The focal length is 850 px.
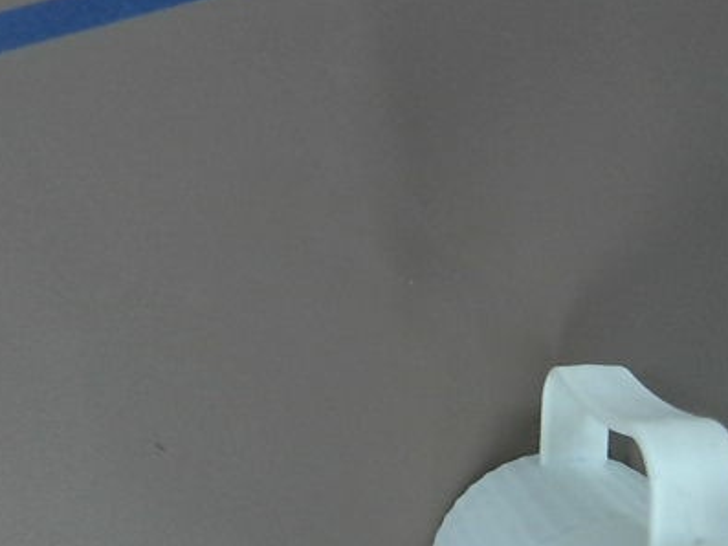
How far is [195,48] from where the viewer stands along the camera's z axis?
226 millimetres

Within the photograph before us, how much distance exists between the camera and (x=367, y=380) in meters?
0.239

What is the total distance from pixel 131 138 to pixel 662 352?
0.159 metres

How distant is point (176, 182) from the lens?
22.9 centimetres

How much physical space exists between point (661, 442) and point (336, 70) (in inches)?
4.91

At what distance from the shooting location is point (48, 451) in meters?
0.233

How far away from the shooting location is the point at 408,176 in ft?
0.769

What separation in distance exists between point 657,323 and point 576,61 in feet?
0.248

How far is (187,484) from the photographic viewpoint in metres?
0.238

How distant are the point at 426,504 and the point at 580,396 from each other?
63 mm

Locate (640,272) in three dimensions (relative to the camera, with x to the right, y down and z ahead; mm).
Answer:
(77, 0, 242)

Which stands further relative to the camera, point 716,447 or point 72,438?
point 72,438

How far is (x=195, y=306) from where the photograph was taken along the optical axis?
0.233 m

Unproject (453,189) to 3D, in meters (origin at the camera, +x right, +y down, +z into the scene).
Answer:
(0.024, -0.023, 0.236)

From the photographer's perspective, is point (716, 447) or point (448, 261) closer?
point (716, 447)

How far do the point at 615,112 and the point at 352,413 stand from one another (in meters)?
0.109

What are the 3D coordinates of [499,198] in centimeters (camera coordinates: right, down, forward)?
(3.7, -2.0, 23.7)

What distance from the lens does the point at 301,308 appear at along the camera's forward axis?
0.235 m

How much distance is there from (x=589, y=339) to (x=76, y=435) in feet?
0.481

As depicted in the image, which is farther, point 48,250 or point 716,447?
point 48,250

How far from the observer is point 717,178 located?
24.1 centimetres
